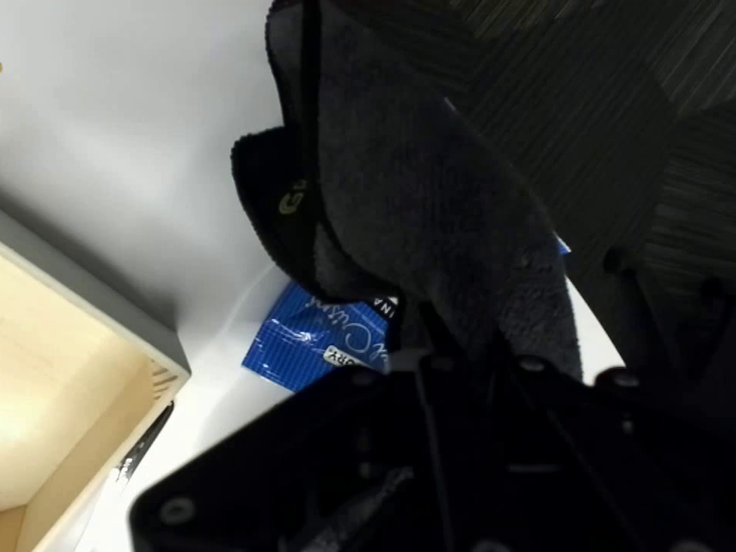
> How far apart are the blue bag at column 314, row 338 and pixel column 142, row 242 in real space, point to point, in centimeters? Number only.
10.1
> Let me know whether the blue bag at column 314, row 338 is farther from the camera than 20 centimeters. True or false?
True.
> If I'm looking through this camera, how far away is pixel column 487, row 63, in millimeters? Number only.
1219
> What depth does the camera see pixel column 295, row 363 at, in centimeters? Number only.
29.8
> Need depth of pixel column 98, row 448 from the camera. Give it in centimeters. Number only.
25.8
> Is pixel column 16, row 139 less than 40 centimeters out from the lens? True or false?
True.
